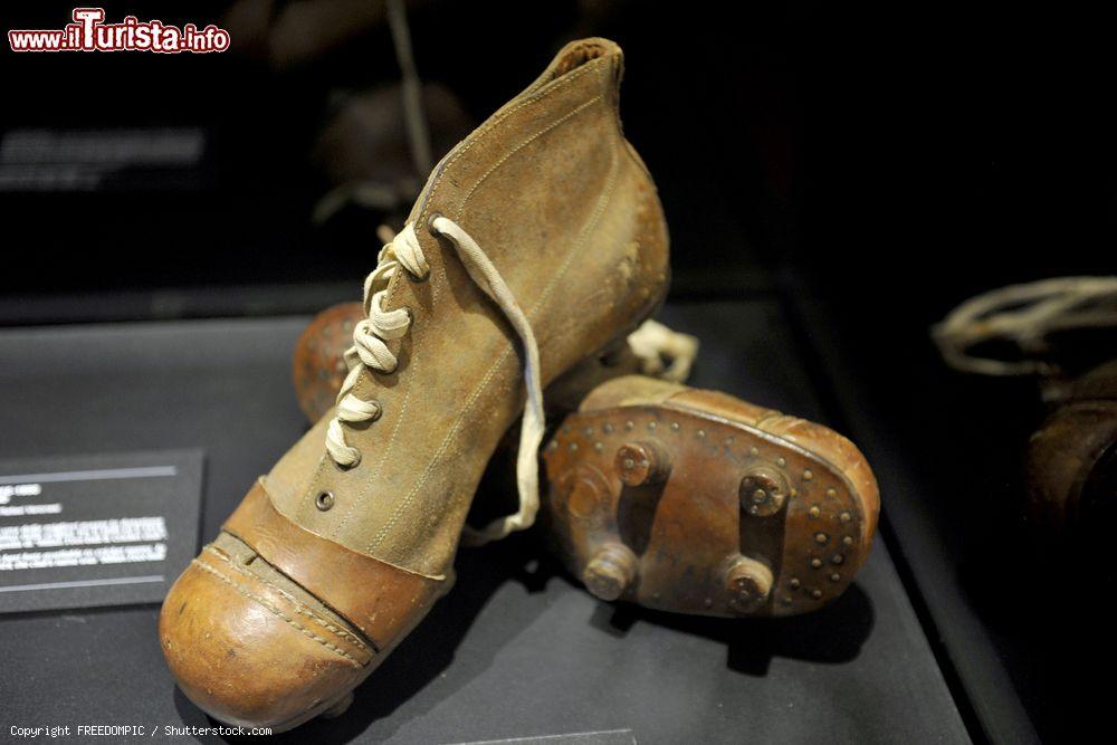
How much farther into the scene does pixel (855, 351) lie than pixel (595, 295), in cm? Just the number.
18.5
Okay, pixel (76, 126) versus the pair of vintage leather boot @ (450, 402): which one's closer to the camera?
pair of vintage leather boot @ (450, 402)
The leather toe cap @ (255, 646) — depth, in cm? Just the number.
68.5
